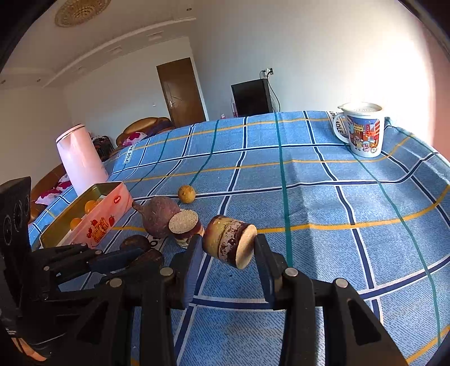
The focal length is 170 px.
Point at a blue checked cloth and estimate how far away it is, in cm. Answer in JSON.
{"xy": [371, 223], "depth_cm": 14.1}
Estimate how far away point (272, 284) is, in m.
0.072
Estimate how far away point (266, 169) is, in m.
0.283
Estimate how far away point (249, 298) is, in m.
0.117
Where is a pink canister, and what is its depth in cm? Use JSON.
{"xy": [81, 162], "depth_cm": 37.8}
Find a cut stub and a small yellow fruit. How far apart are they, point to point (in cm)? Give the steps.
Cut stub: at (236, 241), depth: about 10.3 cm
Small yellow fruit: at (186, 193), depth: about 24.2 cm
Gap across the image: about 7.0 cm
Depth gap = 24.2 - 10.3 = 13.9 cm
Distance = sqrt(gap across the image^2 + depth gap^2) = sqrt(7.0^2 + 13.9^2) = 15.6 cm
